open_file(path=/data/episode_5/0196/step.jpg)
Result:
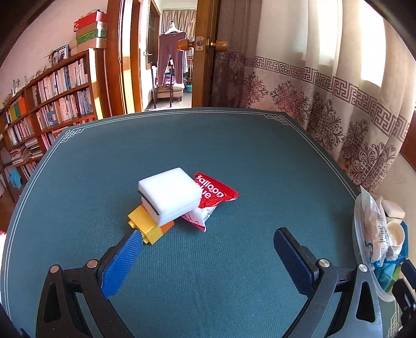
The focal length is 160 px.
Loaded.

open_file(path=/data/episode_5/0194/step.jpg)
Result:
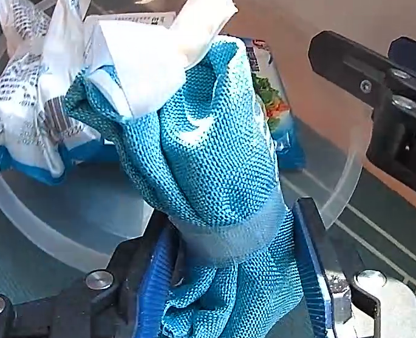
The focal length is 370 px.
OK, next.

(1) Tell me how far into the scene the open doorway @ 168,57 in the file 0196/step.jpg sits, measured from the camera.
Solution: 1846mm.
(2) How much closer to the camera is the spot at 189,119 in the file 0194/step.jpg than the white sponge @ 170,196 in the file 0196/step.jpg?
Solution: 62mm.
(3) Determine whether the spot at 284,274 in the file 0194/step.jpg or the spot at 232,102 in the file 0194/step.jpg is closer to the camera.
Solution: The spot at 232,102 in the file 0194/step.jpg.
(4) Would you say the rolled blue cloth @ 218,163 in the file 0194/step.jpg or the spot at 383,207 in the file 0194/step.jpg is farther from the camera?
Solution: The spot at 383,207 in the file 0194/step.jpg.
